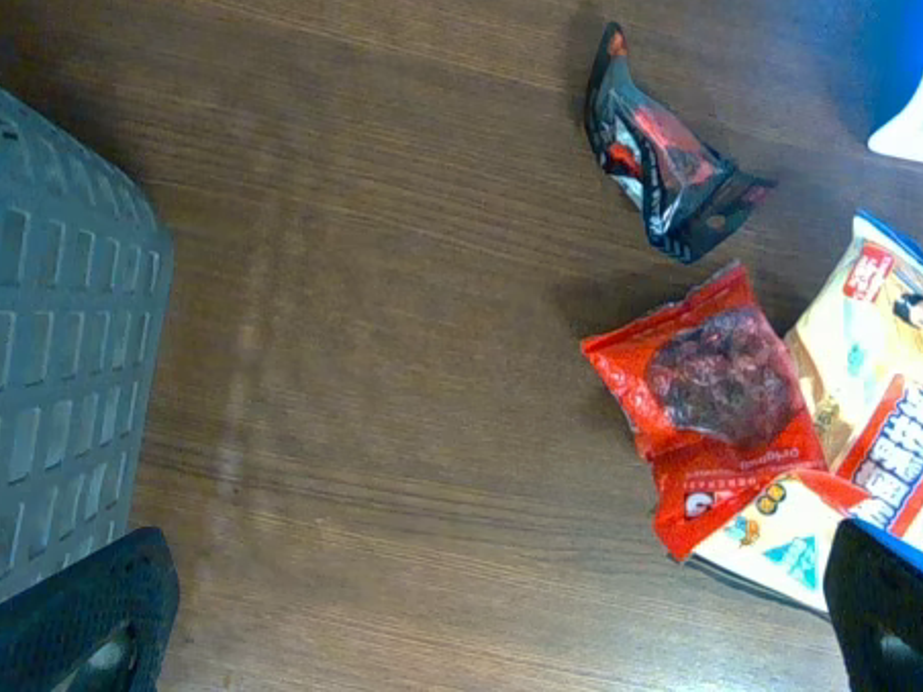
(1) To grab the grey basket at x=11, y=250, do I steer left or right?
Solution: The answer is left.
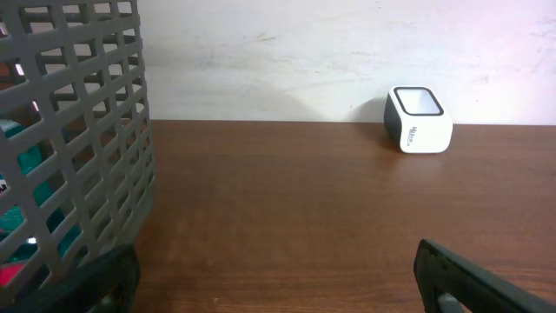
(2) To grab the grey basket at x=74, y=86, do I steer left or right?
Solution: The answer is left.
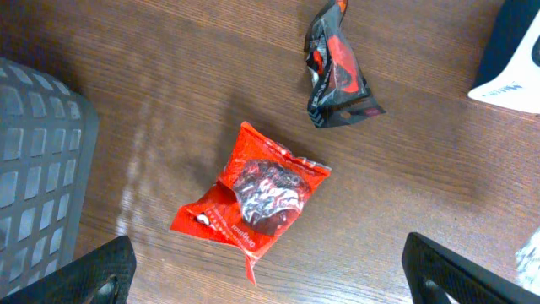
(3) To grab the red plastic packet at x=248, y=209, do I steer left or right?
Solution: The answer is left.
